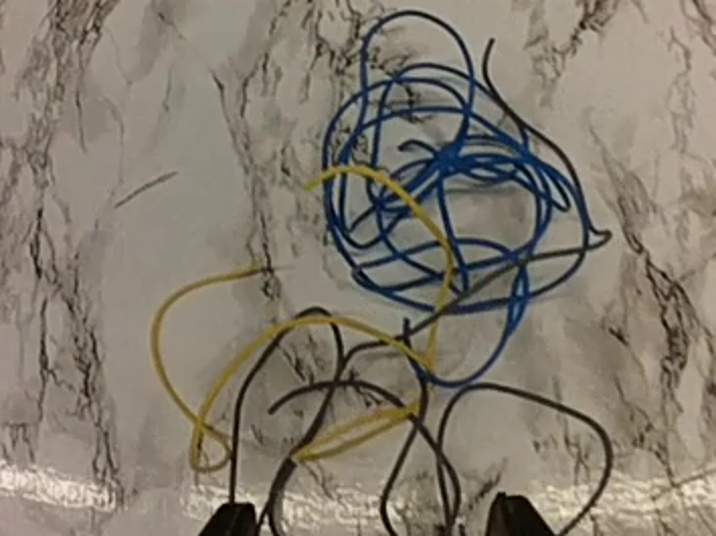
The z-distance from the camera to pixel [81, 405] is 243 millimetres.
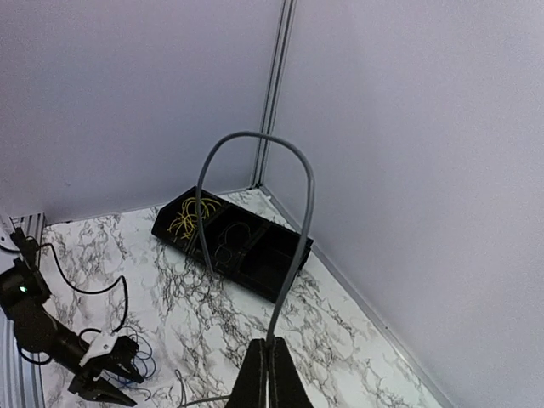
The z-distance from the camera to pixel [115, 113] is 677 millimetres.
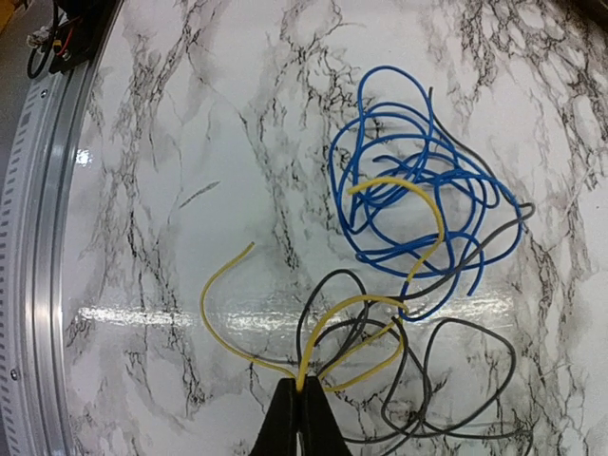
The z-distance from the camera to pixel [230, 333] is 165 millimetres.
